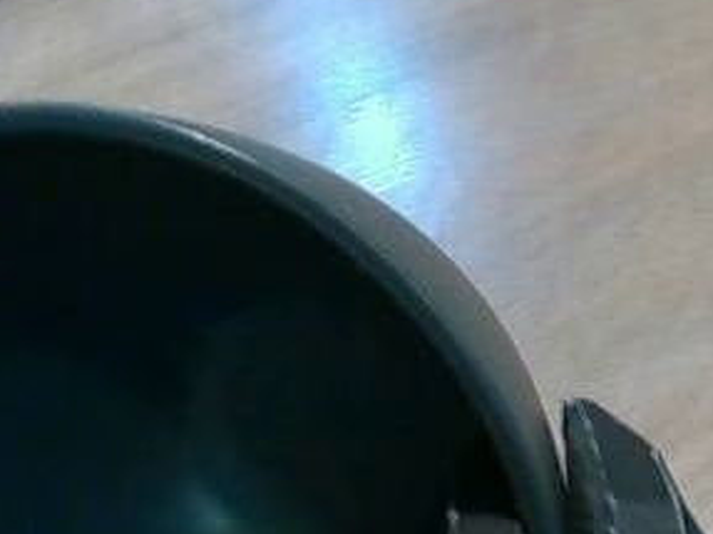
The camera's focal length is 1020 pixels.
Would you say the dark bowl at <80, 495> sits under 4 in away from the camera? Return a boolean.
false
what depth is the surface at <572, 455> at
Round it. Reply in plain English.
The camera is 3 in from the surface at <572, 455>.
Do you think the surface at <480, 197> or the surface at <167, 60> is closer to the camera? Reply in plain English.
That's the surface at <480, 197>.
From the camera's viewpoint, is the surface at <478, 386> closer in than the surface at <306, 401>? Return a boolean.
true
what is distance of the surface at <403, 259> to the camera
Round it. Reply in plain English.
Close to 3 in.
